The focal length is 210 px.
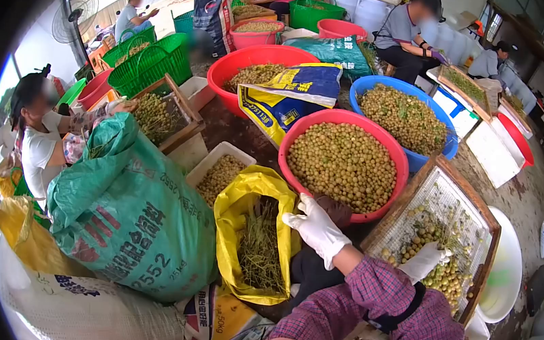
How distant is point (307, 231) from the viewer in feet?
0.963

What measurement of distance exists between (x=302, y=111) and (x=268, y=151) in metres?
0.245

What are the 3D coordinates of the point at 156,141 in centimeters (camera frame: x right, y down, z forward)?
(-41.7, -11.1, 66.7)

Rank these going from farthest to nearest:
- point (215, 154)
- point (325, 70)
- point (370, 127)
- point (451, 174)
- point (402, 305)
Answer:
point (325, 70)
point (215, 154)
point (370, 127)
point (451, 174)
point (402, 305)

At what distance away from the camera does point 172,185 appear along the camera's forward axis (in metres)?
0.480

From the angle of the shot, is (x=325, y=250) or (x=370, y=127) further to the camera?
(x=370, y=127)

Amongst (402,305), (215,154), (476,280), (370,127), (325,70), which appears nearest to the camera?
(402,305)

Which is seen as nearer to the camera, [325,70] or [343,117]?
[343,117]

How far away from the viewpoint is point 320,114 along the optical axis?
76.2cm

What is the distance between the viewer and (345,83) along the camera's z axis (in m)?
1.163

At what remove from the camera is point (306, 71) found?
970 millimetres

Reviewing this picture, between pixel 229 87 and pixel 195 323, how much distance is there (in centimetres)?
114.3

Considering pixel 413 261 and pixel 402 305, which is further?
pixel 413 261

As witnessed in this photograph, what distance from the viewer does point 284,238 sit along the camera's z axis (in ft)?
1.640

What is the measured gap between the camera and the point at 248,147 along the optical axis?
38.98 inches

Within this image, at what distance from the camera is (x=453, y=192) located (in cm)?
48.1

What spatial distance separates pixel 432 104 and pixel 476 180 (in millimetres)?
449

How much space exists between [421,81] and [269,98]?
2.879ft

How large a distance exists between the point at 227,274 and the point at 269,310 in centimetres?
30.0

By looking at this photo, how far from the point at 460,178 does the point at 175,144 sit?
0.957 meters

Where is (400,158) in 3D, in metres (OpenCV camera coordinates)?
(0.448, -0.048, 0.634)

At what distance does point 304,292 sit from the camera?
36.1cm

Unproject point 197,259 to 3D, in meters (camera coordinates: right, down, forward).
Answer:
(-0.228, 0.254, 0.552)
